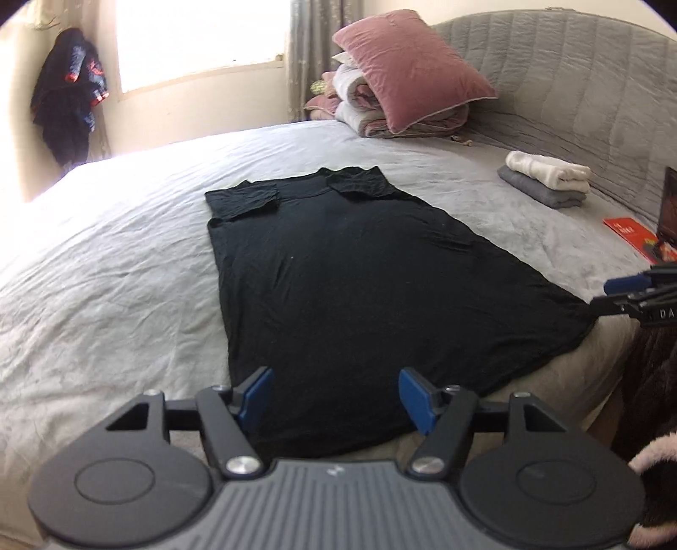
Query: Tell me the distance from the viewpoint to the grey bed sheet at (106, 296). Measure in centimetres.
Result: 32.5 cm
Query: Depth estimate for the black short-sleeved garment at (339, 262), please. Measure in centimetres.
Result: 36.4 cm
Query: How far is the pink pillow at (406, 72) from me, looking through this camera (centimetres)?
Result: 85.8 cm
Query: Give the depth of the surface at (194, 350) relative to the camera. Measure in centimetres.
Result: 26.2 cm
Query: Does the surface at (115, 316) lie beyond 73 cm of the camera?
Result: no
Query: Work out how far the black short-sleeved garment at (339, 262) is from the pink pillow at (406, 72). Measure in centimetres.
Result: 91.2 cm
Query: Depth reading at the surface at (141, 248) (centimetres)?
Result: 42.7 cm
